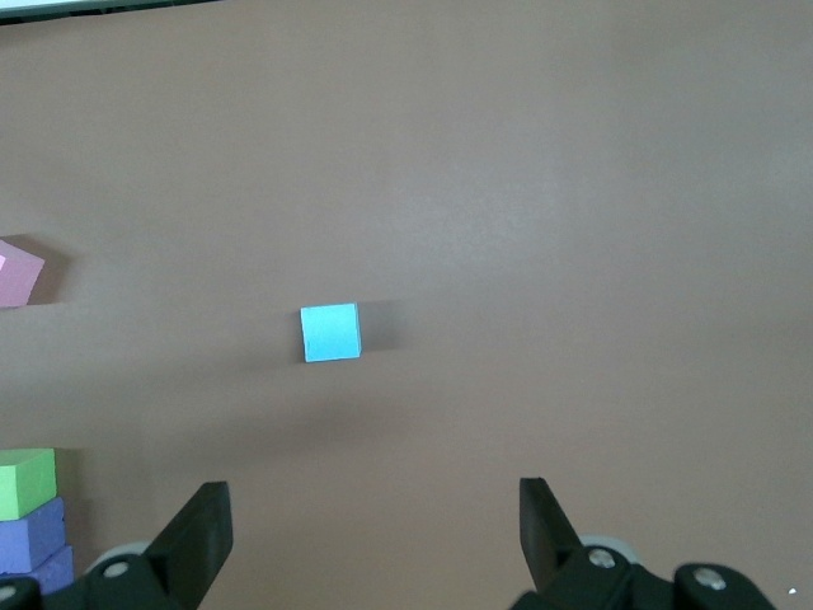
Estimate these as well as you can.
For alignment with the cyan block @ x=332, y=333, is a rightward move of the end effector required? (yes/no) No
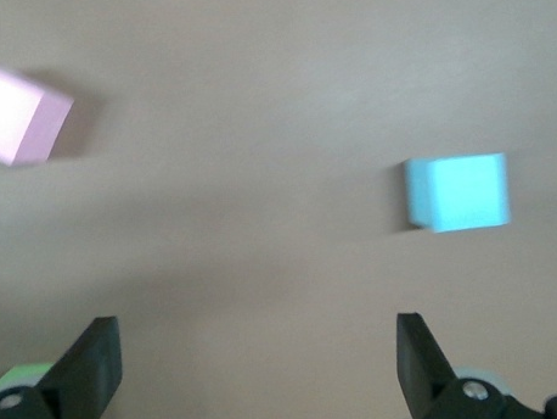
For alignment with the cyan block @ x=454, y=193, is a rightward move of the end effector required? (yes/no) Yes
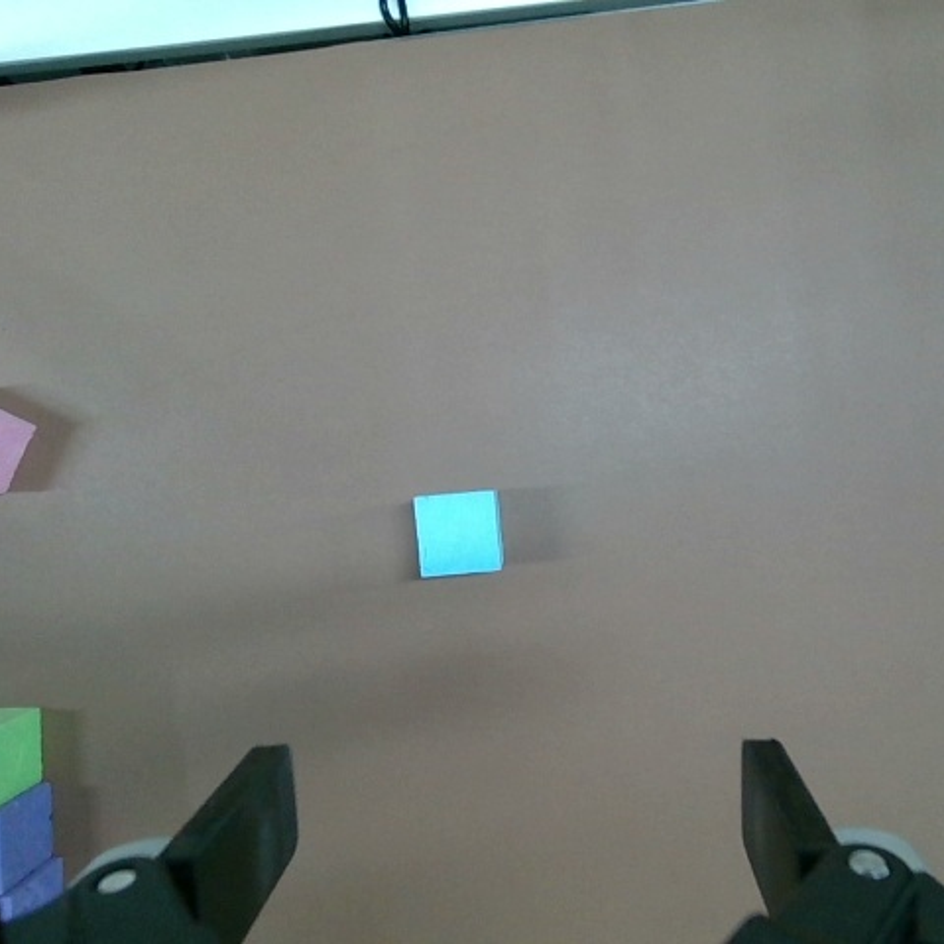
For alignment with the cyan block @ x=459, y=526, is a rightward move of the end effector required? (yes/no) No
